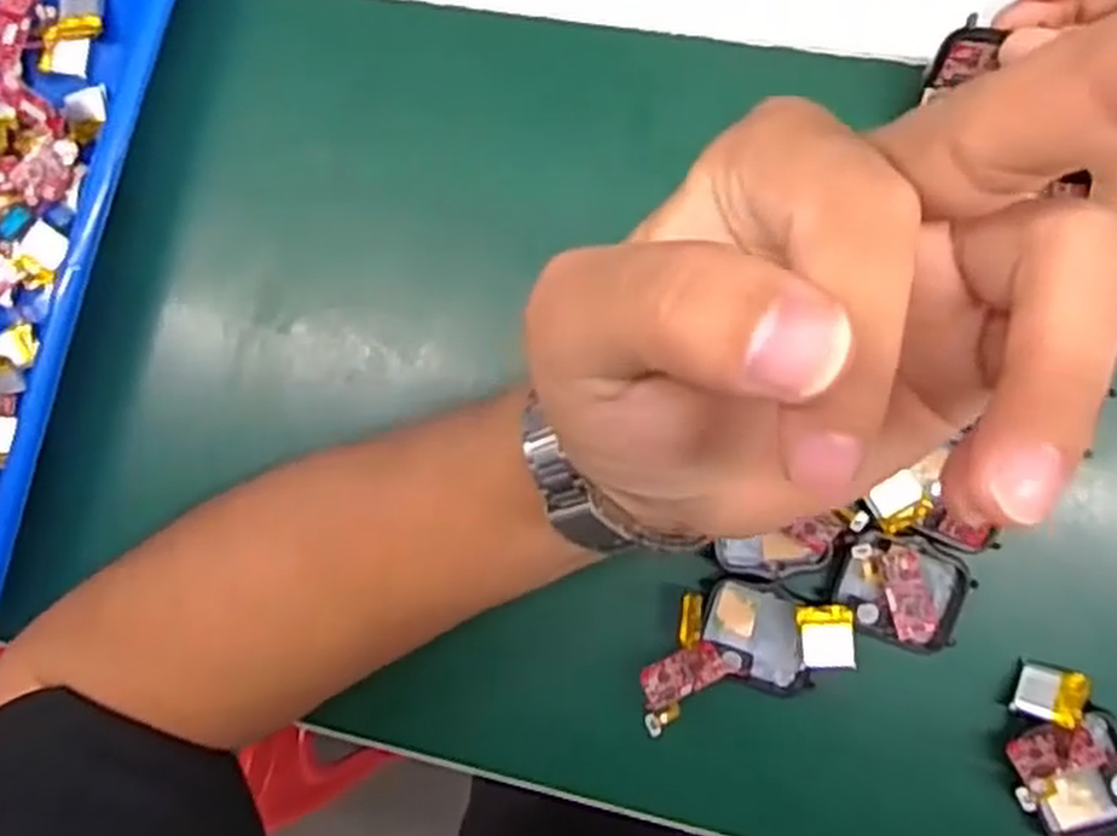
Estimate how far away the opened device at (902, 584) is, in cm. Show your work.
Edges: (837, 564), (962, 609)
Actual size ~ 4.8 cm
Size in pixels = sqrt((962 - 837)**2 + (609 - 564)**2) = 133 px
Focal length ~ 940 px
Depth = focal length * actual size / size in pixels = 940 * 4.8 / 133 = 33.9 cm
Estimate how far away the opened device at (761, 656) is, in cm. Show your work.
Edges: (639, 681), (851, 610)
Actual size ~ 8.2 cm
Size in pixels = sqrt((851 - 639)**2 + (681 - 610)**2) = 224 px
Depth = focal length * actual size / size in pixels = 940 * 8.2 / 224 = 34.4 cm
